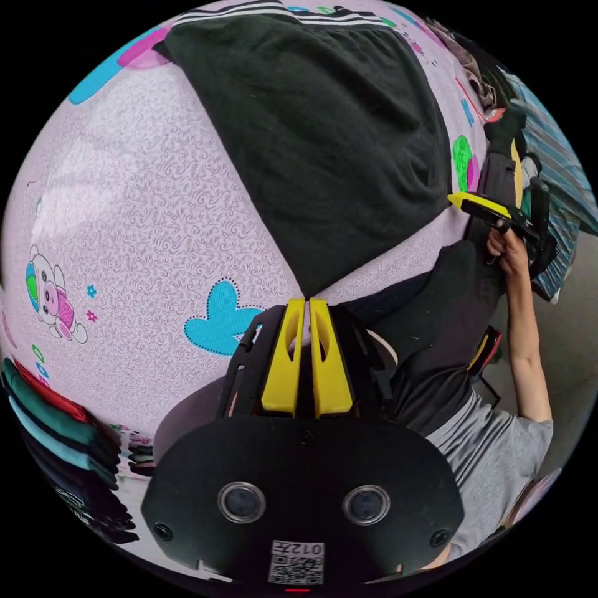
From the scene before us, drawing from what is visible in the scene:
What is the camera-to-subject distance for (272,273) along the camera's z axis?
0.188 meters

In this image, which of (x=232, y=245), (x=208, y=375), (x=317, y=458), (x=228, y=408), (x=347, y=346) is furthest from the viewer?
(x=208, y=375)

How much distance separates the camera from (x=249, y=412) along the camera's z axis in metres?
0.058

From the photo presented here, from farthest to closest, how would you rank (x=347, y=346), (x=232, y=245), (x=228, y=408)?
1. (x=232, y=245)
2. (x=347, y=346)
3. (x=228, y=408)

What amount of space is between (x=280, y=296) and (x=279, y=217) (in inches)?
3.57

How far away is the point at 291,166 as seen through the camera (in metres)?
0.127

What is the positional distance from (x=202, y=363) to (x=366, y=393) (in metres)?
0.221

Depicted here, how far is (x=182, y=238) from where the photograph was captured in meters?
0.131

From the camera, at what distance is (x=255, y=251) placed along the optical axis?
167 millimetres

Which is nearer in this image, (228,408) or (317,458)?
(317,458)

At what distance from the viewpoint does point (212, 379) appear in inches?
9.07

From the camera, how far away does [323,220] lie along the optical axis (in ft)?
0.554

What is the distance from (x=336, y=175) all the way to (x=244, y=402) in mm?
196

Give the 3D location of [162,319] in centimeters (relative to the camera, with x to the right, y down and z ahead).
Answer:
(-15.5, 1.8, 15.9)

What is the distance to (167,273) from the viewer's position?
0.459ft

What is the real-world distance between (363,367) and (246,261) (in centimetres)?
14.5

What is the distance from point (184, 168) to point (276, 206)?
92 mm

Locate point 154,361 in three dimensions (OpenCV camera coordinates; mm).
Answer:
(-196, 76, 175)

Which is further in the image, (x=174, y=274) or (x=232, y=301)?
(x=232, y=301)

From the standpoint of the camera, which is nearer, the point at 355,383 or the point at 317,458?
the point at 317,458

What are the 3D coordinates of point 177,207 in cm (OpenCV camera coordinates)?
(-10.7, -8.4, 11.5)

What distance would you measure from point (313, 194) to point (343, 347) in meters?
0.143

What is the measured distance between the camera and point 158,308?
0.150 m
